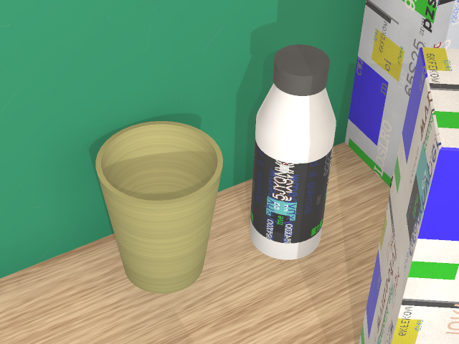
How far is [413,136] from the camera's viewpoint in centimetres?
35.1

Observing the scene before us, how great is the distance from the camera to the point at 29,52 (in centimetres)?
43.0

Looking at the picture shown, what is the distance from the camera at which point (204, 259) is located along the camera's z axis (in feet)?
1.735

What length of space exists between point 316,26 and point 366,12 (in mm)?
37

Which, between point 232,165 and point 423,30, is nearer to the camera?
point 423,30

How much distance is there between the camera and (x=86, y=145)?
1.597ft

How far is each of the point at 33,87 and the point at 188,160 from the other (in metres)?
0.105

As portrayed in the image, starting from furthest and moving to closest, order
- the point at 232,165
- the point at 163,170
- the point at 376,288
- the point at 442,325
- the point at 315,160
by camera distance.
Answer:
the point at 232,165, the point at 163,170, the point at 315,160, the point at 376,288, the point at 442,325

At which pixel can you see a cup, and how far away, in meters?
(166, 226), 0.459 meters

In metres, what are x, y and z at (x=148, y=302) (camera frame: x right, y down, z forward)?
(-0.048, 0.077, 0.502)

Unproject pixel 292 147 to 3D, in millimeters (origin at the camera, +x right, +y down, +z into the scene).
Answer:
(35, -14, 469)

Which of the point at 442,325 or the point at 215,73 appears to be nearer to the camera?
the point at 442,325

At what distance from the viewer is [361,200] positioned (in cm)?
57.2

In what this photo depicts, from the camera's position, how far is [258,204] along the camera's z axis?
1.682ft

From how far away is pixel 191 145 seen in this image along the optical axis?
49.6cm

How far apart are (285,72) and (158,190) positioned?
0.394 ft

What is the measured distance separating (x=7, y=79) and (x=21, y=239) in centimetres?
11.3

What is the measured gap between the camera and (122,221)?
46.5 centimetres
